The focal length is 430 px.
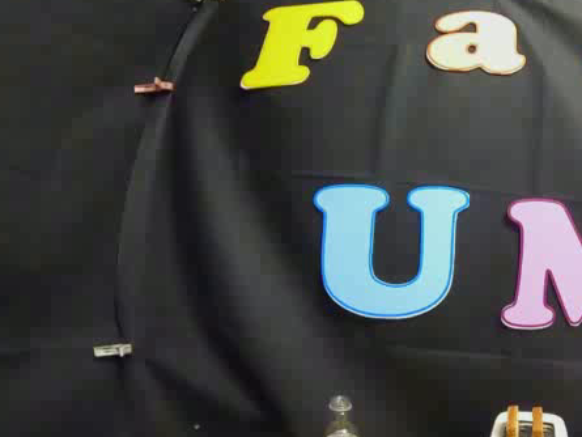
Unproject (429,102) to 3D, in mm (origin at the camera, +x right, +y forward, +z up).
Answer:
(297, 914, 315)

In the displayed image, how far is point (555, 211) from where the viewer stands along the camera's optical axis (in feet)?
2.44

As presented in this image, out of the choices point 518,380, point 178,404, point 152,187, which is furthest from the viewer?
point 152,187

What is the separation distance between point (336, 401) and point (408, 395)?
7.76 inches

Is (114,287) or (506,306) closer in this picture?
(506,306)

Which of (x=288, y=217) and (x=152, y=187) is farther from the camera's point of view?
(x=152, y=187)

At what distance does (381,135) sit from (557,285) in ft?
1.79

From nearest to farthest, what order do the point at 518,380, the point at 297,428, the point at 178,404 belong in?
the point at 518,380, the point at 297,428, the point at 178,404

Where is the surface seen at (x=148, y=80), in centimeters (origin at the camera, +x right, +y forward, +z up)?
(-44.5, 109.2, 44.3)

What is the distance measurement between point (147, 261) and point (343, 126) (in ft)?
1.98

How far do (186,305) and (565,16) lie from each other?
1290 millimetres

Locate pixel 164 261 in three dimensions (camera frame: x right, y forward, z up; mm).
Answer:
(-330, 1034, -103)

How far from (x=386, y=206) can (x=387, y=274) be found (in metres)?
0.17

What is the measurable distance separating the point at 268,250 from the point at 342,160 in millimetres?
280

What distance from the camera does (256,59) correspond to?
1.11 metres

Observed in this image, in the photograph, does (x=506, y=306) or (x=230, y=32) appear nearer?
(x=506, y=306)

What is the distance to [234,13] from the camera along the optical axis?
122.6 centimetres

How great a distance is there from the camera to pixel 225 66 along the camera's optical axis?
3.731 ft

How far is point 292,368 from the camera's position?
862mm

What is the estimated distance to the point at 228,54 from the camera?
1.15 metres

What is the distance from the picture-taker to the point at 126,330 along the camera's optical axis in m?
0.98

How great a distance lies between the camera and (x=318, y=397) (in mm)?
827

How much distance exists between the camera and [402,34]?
0.99m
